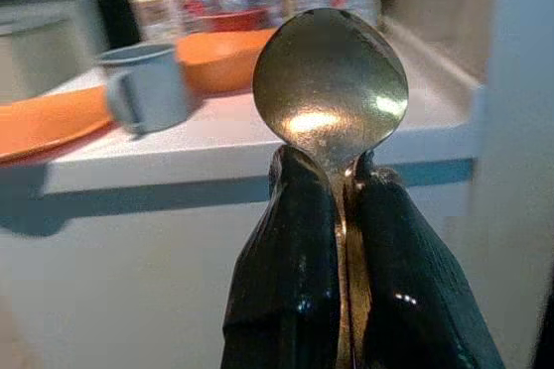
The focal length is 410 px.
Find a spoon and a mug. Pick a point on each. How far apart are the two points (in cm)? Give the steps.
Spoon: pixel (332, 86), depth: about 10.9 cm
Mug: pixel (146, 91), depth: about 42.0 cm
Gap in the image plane: about 17.3 cm
Depth gap = 42.0 - 10.9 = 31.1 cm
Distance = sqrt(gap in the image plane^2 + depth gap^2) = sqrt(17.3^2 + 31.1^2) = 35.6 cm
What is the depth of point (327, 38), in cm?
11.7
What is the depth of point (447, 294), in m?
0.061
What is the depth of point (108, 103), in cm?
41.4
